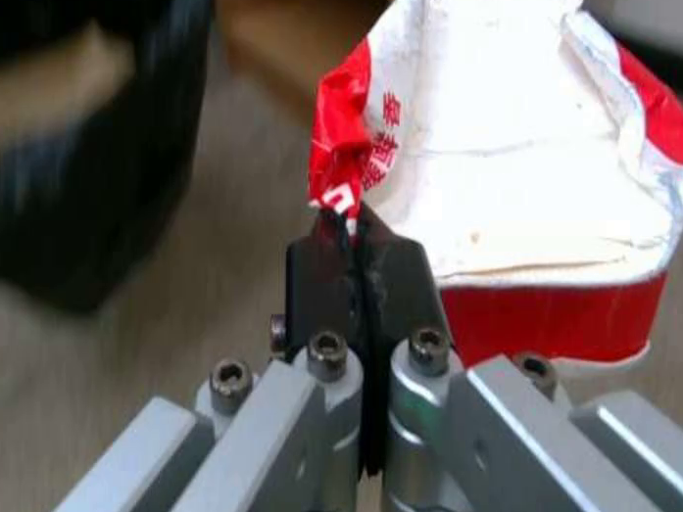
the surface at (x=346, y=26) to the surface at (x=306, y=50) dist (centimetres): 6.7
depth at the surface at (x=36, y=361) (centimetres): 40.4
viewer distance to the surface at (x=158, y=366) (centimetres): 39.6
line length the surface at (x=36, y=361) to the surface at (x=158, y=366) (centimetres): 11.5
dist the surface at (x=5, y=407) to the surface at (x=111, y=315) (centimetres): 10.0
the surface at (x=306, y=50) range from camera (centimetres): 59.7
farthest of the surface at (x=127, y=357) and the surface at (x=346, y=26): surface at (x=346, y=26)
